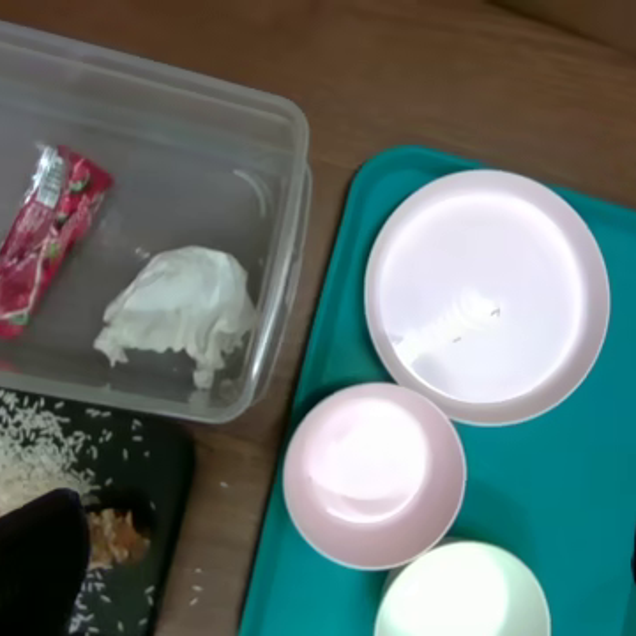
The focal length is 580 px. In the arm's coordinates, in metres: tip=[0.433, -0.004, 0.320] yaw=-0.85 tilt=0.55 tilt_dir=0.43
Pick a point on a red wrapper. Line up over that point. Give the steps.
Red wrapper: at (27, 239)
Going straight down, the gripper lands at: (285, 397)
Error right in the picture ≈ -0.173 m
Error up in the picture ≈ 0.105 m
Picture right, in the arm's axes = (cos(yaw), sin(yaw)) = (cos(-0.85), sin(-0.85)) = (0.660, -0.751)
Picture up, in the arm's axes = (-sin(yaw), cos(yaw)) = (0.751, 0.660)
Move = error right * picture right + error up * picture up = -0.173 * (0.660, -0.751) + 0.105 * (0.751, 0.660) = (-0.035, 0.199) m
New position = tip + move = (0.433, -0.004) + (-0.035, 0.199) = (0.398, 0.195) m
Distance to move = sqrt((-0.035)^2 + 0.199^2) = 0.202 m
Lined up already (within 0.02 m)? 0.202 >= 0.02, so no
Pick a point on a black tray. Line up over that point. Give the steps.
Black tray: at (158, 440)
Going straight down, the gripper lands at: (285, 397)
Error right in the picture ≈ -0.087 m
Error up in the picture ≈ -0.030 m
Picture right, in the arm's axes = (cos(yaw), sin(yaw)) = (cos(-0.85), sin(-0.85)) = (0.660, -0.751)
Picture up, in the arm's axes = (-sin(yaw), cos(yaw)) = (0.751, 0.660)
Move = error right * picture right + error up * picture up = -0.087 * (0.660, -0.751) + (-0.030) * (0.751, 0.660) = (-0.080, 0.046) m
New position = tip + move = (0.433, -0.004) + (-0.080, 0.046) = (0.353, 0.042) m
Distance to move = sqrt((-0.080)^2 + 0.046^2) = 0.092 m
Lined up already (within 0.02 m)? 0.092 >= 0.02, so no
